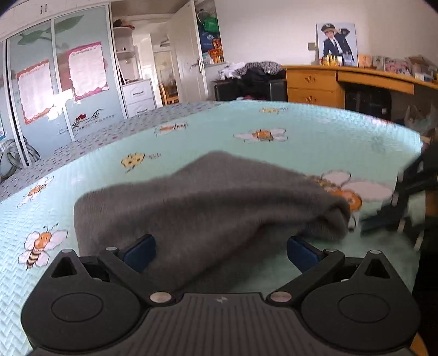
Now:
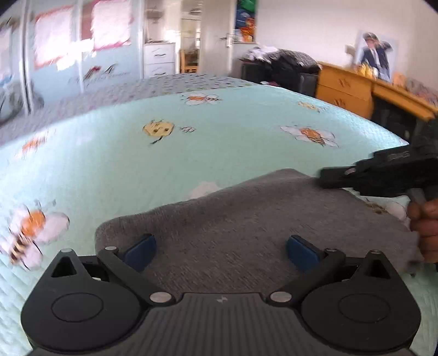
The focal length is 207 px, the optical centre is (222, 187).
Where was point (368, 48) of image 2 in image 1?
[328, 39]
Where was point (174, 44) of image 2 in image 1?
[149, 80]
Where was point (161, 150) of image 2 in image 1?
[133, 175]
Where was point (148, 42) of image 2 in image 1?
[124, 83]
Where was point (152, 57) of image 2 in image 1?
[131, 96]
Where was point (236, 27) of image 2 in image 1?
[204, 51]
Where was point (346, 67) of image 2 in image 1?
[313, 63]
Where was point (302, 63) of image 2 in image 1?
[269, 72]
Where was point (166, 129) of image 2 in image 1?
[138, 159]
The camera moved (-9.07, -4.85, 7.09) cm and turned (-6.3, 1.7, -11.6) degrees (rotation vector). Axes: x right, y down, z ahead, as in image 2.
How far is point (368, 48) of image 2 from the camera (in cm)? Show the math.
Same point in image 1: (328, 39)
Lens distortion: too large to triangulate
Depth ≈ 115.9 cm
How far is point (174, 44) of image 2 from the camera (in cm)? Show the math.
Same point in image 1: (149, 80)
Lens distortion: too large to triangulate
Depth ≈ 190.9 cm
